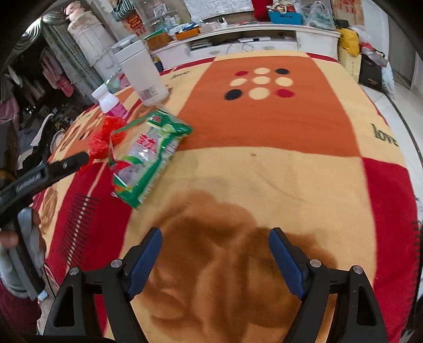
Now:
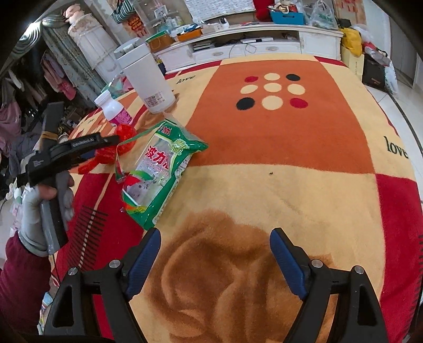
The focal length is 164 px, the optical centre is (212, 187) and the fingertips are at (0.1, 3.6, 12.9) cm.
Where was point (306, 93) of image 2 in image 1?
[293, 84]
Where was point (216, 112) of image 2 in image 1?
[205, 102]
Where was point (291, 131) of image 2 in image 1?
[275, 118]
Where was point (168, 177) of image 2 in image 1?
[156, 160]
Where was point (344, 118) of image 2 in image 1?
[330, 107]
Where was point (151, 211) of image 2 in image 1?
[137, 189]
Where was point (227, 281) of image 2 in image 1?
[208, 259]
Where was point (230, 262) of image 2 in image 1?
[212, 239]
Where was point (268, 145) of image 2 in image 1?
[252, 130]
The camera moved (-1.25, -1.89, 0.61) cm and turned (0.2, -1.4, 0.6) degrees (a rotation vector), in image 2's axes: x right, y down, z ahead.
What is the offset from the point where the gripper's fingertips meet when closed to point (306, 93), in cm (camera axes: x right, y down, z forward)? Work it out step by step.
Match in image 1: (293, 84)
Lens distortion: too large to triangulate
Estimated depth ≈ 19.6 cm
Right of the camera ≈ 14.9 cm
Down from the camera ≈ -15.1 cm
Offset = (right, down, depth) − fingertips = (14.9, -15.1, 19.6) − (0.1, 3.6, 12.9) = (14.8, -18.7, 6.7) cm
Between the fingers? no
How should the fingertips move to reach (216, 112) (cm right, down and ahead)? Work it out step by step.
Match in image 1: (205, 102)
Lens distortion: too large to triangulate
Estimated depth ≈ 23.0 cm
Right of the camera ≈ 0.6 cm
Down from the camera ≈ -11.5 cm
Offset = (right, down, depth) − fingertips = (0.6, -11.5, 23.0) − (0.1, 3.6, 12.9) = (0.5, -15.1, 10.1) cm
Between the fingers? no
